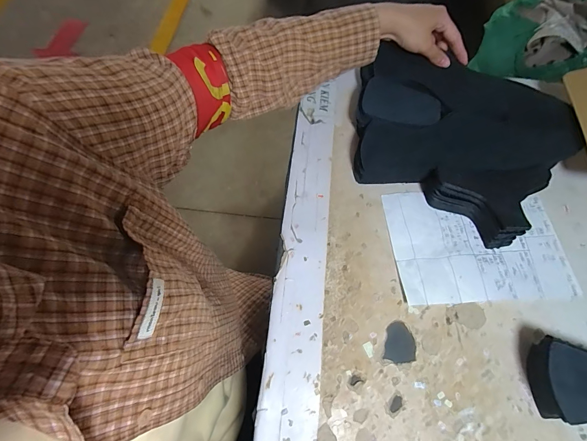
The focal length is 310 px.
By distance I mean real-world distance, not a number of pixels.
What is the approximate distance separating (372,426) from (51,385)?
28.5 centimetres

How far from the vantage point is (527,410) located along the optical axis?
316 millimetres

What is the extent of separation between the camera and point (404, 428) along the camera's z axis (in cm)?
30.8

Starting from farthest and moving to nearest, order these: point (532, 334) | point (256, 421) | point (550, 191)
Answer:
point (550, 191)
point (532, 334)
point (256, 421)

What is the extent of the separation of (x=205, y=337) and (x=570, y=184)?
50.6 cm

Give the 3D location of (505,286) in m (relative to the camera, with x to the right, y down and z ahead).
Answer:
(0.248, 0.077, 0.365)

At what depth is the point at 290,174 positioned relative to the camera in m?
0.43

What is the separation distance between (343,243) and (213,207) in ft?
3.59

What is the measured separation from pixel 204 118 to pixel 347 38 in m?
0.20

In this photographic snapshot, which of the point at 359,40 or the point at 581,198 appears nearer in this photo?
the point at 359,40

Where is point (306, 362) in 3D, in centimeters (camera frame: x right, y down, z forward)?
(1.3, 14.9, 32.8)

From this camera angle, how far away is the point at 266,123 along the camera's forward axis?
5.166 ft

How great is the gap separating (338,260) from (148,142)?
0.785 ft

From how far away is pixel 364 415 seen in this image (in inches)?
12.24

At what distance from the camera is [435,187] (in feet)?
1.28

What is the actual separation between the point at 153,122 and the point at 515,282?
1.376 ft

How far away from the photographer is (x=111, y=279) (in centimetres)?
19.0

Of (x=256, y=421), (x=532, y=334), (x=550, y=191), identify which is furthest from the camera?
(x=550, y=191)

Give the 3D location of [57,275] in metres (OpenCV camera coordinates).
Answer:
(-0.127, 0.030, 0.168)

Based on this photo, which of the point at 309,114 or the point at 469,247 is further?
the point at 309,114

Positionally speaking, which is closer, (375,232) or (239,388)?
(375,232)

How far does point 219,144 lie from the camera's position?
1.57 m

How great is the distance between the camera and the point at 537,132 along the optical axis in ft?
1.35
